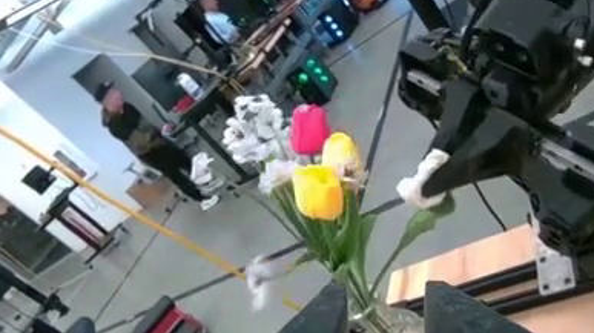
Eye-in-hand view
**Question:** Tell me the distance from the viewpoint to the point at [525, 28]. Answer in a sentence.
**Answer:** The depth of the point at [525, 28] is 305 mm.

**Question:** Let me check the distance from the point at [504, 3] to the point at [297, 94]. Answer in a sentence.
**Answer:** The 3D distance between the point at [504, 3] and the point at [297, 94] comes to 4664 mm.

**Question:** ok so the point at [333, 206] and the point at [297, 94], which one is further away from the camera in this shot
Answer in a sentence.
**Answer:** Of the point at [333, 206] and the point at [297, 94], the one with the larger depth is the point at [297, 94].

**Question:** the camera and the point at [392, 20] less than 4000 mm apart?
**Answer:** No

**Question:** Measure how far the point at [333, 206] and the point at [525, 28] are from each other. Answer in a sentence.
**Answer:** The distance separating the point at [333, 206] and the point at [525, 28] is roughly 178 mm.

